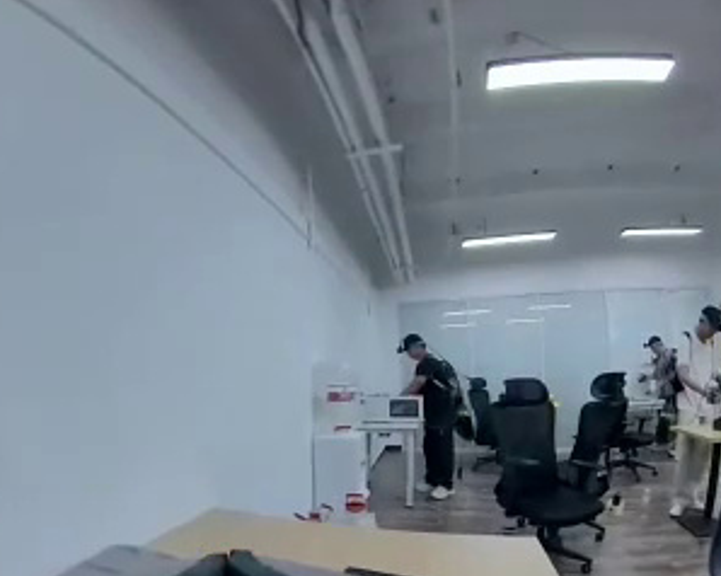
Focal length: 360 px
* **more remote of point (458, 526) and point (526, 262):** point (526, 262)
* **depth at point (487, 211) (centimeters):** 552
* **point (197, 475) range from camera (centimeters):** 97
